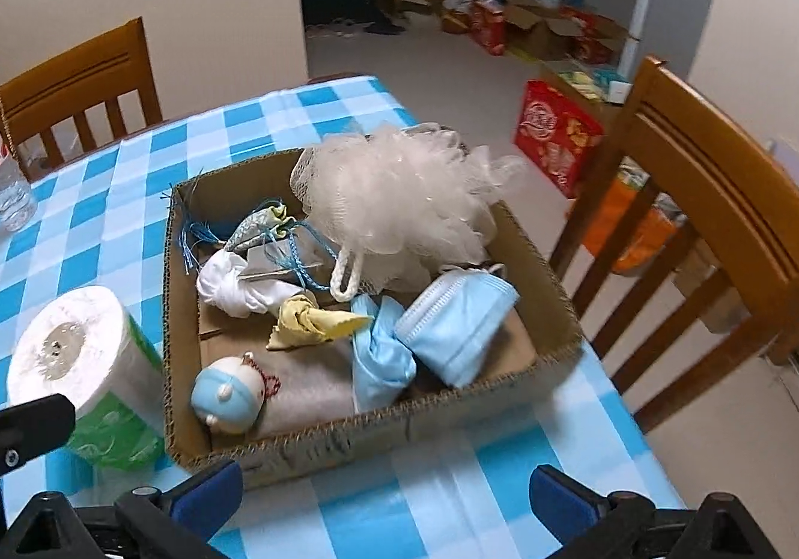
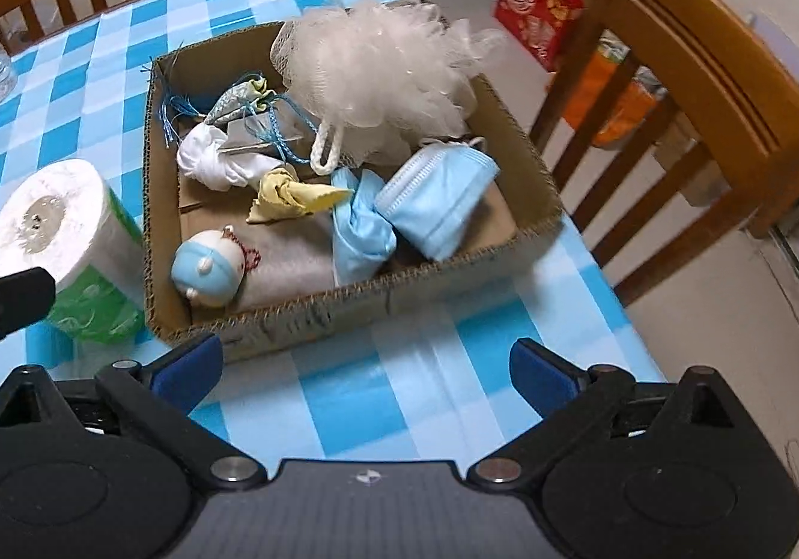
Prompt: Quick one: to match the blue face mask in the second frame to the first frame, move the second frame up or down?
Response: down

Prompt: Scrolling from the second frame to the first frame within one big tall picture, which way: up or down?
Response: up

